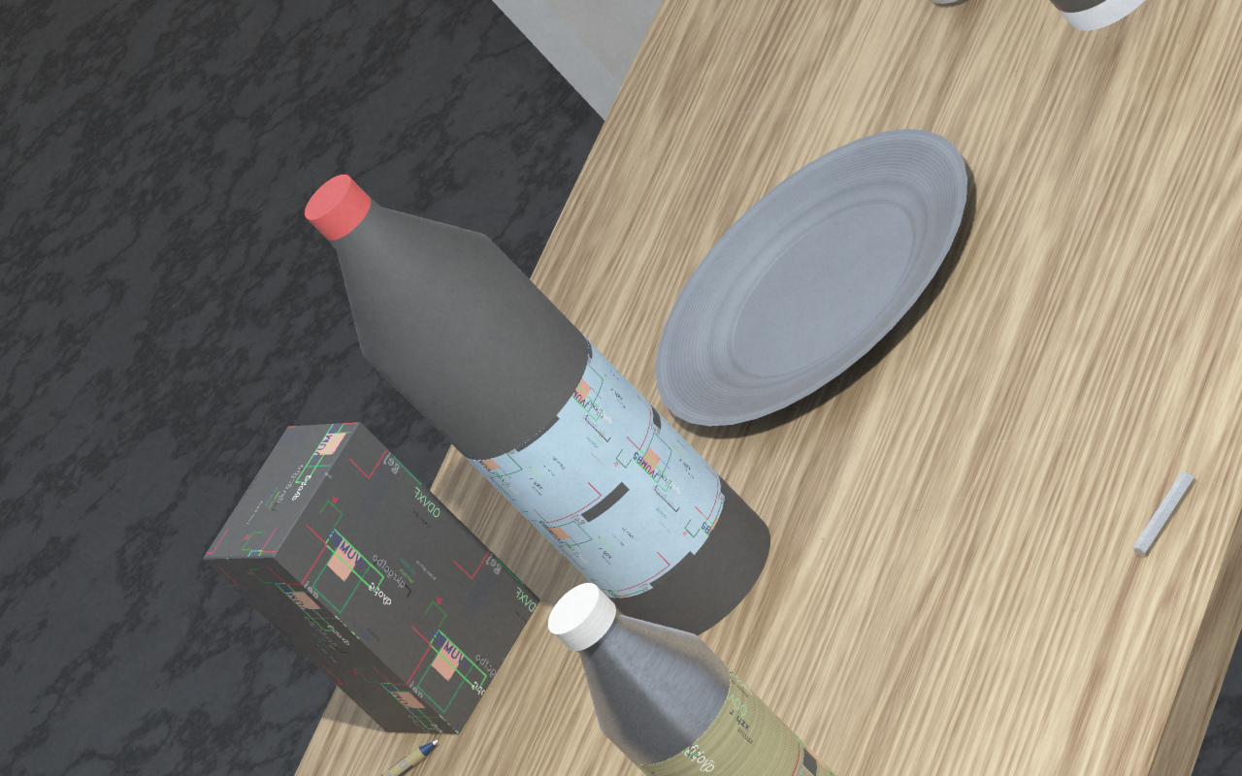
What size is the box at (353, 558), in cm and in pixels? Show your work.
Physical span: about 17.1 cm
Edge pixels: (260, 470), (488, 685)
Span in the image = sqrt((488 - 260)^2 + (685 - 470)^2) = 313 px
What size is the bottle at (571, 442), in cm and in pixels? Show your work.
Physical span: about 31.7 cm
Edge pixels: (318, 189), (736, 606)
Span in the image = sqrt((736 - 318)^2 + (606 - 189)^2) = 590 px
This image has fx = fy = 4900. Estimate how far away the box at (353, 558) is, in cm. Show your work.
Depth = focal length * physical span / span in the image = 4900 * 17.1 / 313 = 267.7 cm
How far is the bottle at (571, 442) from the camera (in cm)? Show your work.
Depth = focal length * physical span / span in the image = 4900 * 31.7 / 590 = 263.3 cm
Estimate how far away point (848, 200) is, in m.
2.757
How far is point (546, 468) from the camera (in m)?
2.501
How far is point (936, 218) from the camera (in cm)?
267.0
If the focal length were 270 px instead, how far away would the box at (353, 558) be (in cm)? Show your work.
Depth = focal length * physical span / span in the image = 270 * 17.1 / 313 = 14.8 cm
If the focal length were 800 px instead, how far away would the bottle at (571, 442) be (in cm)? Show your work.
Depth = focal length * physical span / span in the image = 800 * 31.7 / 590 = 43.0 cm
